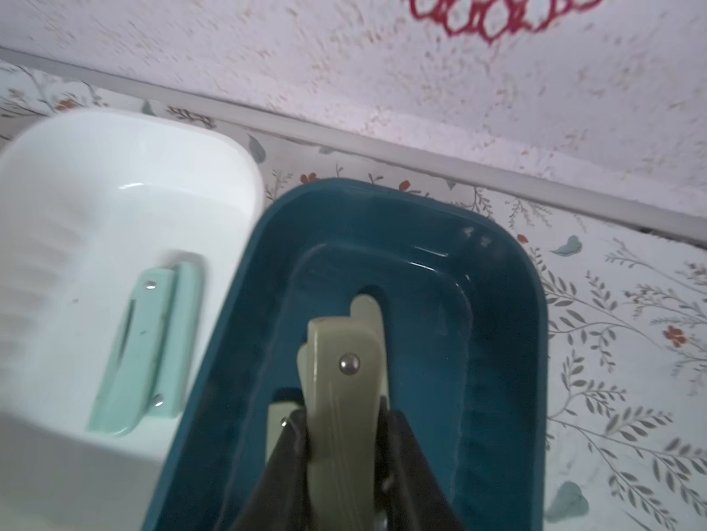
- Please tell me the depth of the spot at (320, 392) as seen from the camera. No need to be exact. Reply in plain English.
- Roughly 10 cm from the viewpoint.
- Is the spot at (480, 280) less than 9 cm from the camera? Return a boolean.
- False
- Need to know how much deeper the spot at (581, 74) is than the spot at (216, 436). No need to be exact. Reply in plain English.
- Around 5 cm, I think.
- From where the camera sits, does the spot at (345, 188) lie nearer than the spot at (689, 360)? Return a boolean.
- True
- Distance of the dark-blue bin at (504, 391) from the lens? No need to be exact. Reply in plain English.
- 17 cm, roughly.
- distance camera the spot at (260, 429)
No need to be exact. Reply in plain English.
- The camera is 19 cm from the spot at (260, 429).
